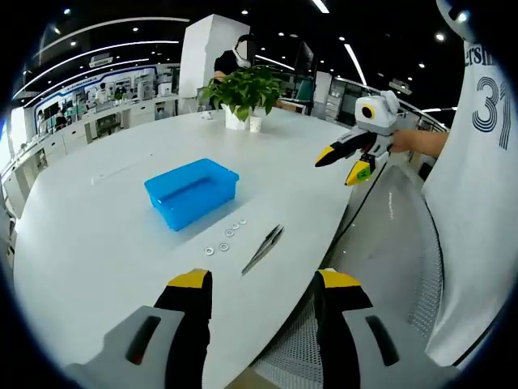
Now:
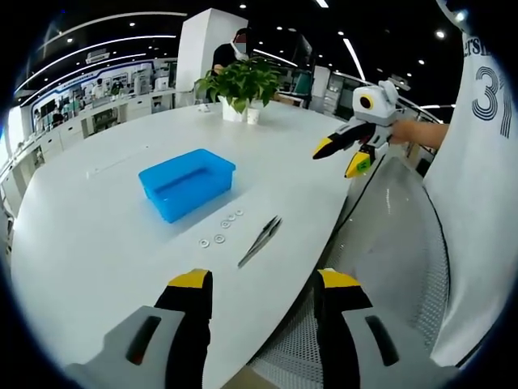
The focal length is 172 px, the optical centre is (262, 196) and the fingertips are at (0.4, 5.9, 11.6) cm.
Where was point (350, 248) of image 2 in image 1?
[351, 255]
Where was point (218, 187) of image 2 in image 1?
[221, 196]
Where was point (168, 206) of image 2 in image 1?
[174, 214]
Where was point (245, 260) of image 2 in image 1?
[248, 267]
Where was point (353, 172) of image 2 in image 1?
[353, 180]
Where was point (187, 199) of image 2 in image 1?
[192, 208]
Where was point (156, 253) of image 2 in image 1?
[163, 260]
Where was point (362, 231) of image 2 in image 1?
[362, 238]
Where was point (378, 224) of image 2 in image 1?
[378, 232]
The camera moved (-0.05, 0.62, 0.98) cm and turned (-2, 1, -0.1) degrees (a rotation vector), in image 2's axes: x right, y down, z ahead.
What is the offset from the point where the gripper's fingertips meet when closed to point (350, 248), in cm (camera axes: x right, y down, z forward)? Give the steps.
In image 1: (351, 255)
Lens distortion: too large to triangulate
Estimated depth ~ 25.6 cm
Right of the camera ~ 15.2 cm
Down from the camera ~ 8.9 cm
From the fingertips = (right, down, depth) - fingertips = (15.2, 8.9, 25.6) - (0.4, 5.9, 11.6) = (14.8, 3.0, 14.0) cm
Would closing now pinch that exact spot? no
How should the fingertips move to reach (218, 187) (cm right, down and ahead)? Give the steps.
In image 1: (221, 196)
Lens distortion: small
Without the rotation = (221, 196) rotated by (2, -1, 0.1) degrees = (218, 190)
Disparity in y = 190 - 187 = 3 px, too small to triangulate
Estimated depth ~ 31.9 cm
Right of the camera ~ -8.4 cm
Down from the camera ~ -1.7 cm
From the fingertips = (right, down, depth) - fingertips = (-8.4, -1.7, 31.9) - (0.4, 5.9, 11.6) = (-8.8, -7.6, 20.3) cm
Would closing now pinch that exact spot? no
